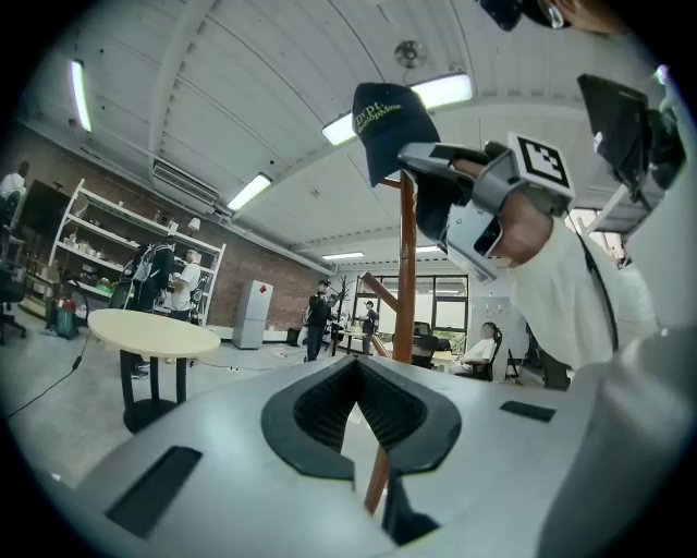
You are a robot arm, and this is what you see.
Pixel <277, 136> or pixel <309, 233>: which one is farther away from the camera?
Pixel <309, 233> is further away.
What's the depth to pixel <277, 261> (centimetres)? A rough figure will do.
Somewhere near 408 centimetres.
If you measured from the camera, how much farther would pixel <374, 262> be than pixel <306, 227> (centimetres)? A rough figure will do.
By about 129 centimetres.
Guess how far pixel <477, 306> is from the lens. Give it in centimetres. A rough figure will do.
About 293 centimetres from the camera.
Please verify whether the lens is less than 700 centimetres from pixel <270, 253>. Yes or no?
Yes.
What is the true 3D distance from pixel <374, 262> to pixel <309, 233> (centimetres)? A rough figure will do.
Around 196 centimetres, point to point.
